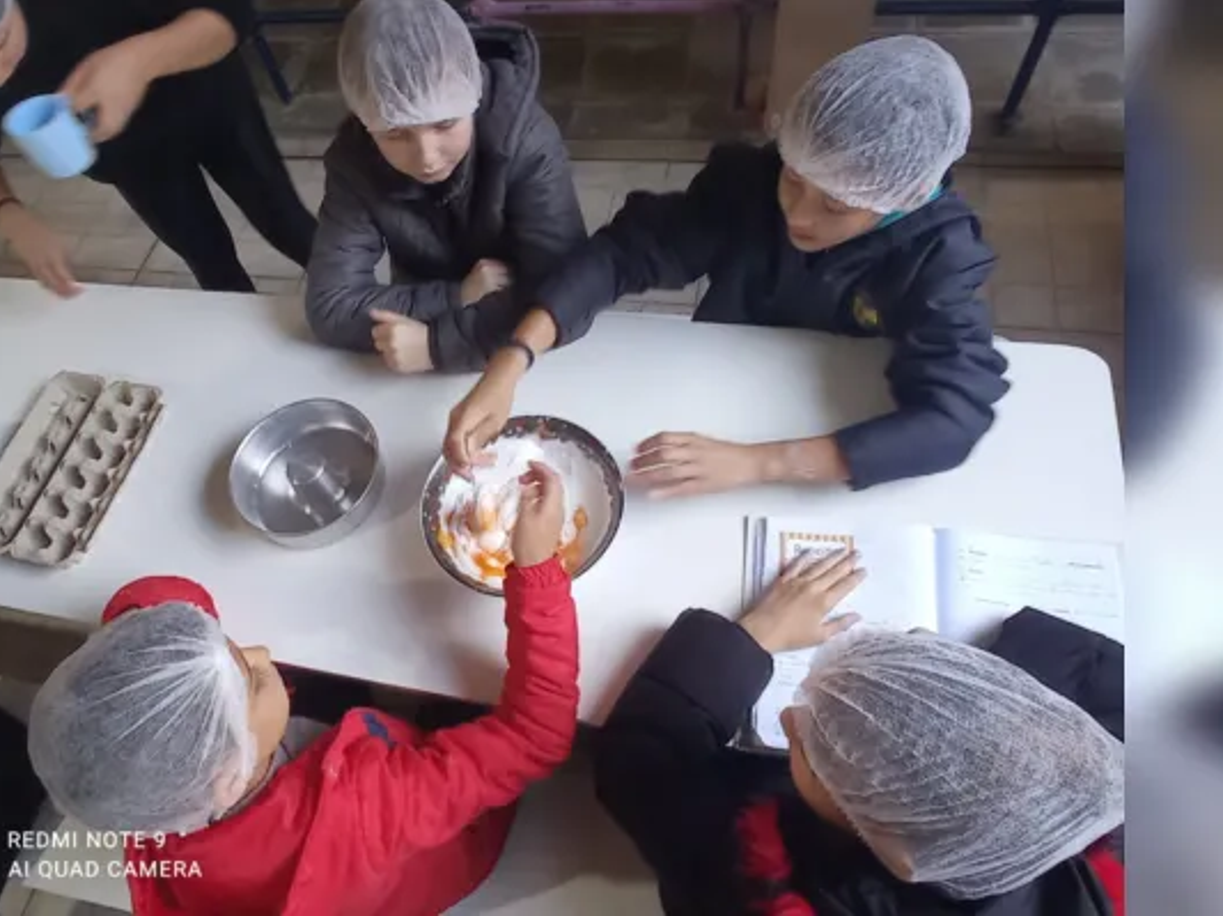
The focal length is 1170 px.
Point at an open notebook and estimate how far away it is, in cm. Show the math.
Pixel: (932, 591)
Endpoints: (744, 604), (1120, 563)
Size in pixels = sqrt((1120 - 744)^2 + (604 - 563)^2) = 378 px
Physical size ≈ 40.4 cm
Distance = focal length * physical size / size in pixels = 1170 * 40.4 / 378 = 125.0 cm
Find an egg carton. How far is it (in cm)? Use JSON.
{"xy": [63, 469], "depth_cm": 147.4}
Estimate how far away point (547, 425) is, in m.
1.40
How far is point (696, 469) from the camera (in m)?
1.32
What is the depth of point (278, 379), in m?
1.54
